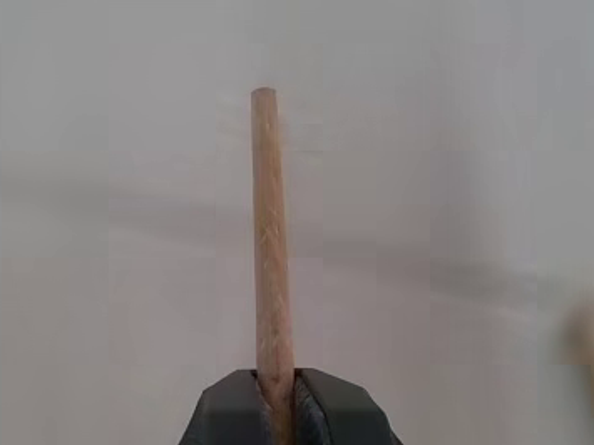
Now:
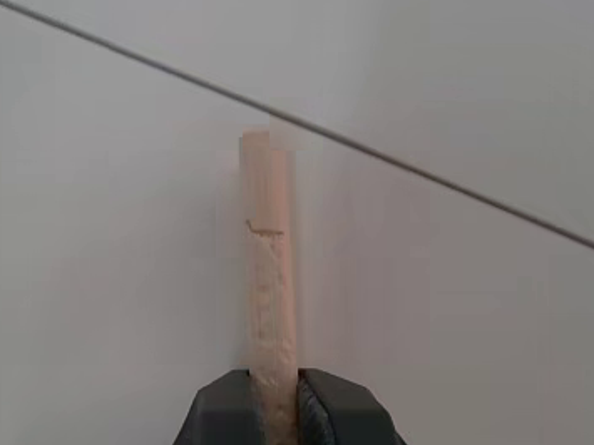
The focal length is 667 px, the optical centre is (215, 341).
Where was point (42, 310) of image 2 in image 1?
hidden
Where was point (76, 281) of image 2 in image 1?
hidden
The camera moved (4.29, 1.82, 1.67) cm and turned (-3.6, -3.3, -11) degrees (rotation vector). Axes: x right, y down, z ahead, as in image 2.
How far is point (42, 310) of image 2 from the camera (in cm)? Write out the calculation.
Match in image 1: hidden, so can't triangulate
Depth by eye ~ 11.2 cm
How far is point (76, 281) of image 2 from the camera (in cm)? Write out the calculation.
Match in image 1: hidden, so can't triangulate
Depth by eye ~ 11.3 cm
